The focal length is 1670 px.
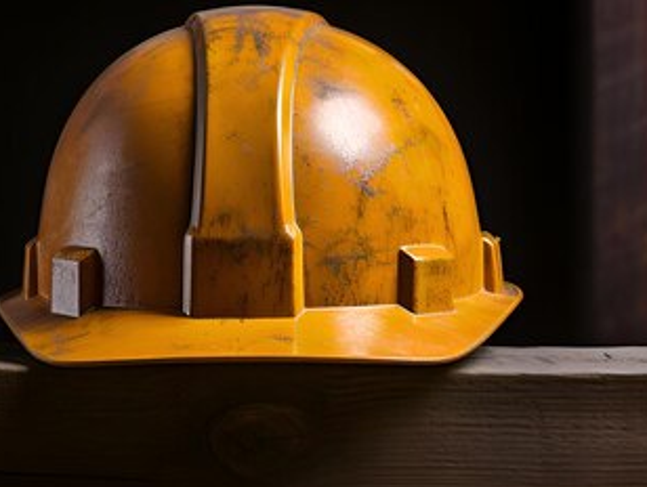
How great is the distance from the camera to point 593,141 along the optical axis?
3850 mm

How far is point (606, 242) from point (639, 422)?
143 cm

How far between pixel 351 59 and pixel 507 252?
6.78 ft

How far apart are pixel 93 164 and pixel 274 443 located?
0.51m

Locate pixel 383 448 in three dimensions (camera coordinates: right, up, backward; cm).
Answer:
(9, -30, -244)

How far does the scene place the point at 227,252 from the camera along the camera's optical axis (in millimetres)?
2375

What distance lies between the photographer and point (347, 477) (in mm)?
2448

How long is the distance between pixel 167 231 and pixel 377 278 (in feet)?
1.04

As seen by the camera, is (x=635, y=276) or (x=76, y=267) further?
(x=635, y=276)

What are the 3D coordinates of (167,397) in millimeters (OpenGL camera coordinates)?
(-226, -223, -2414)

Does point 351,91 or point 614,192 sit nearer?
point 351,91

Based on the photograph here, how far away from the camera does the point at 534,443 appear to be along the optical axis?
8.05 feet

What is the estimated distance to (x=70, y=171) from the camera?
260cm

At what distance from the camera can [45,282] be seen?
8.80ft

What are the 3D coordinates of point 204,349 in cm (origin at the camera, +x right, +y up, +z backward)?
(-16, -15, -230)

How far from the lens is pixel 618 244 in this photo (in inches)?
152

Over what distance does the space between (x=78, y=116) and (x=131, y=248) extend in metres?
0.29

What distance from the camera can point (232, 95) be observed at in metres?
2.46

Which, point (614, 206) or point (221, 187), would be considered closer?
point (221, 187)

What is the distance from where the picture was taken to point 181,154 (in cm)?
246

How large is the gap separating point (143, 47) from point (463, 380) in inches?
29.3
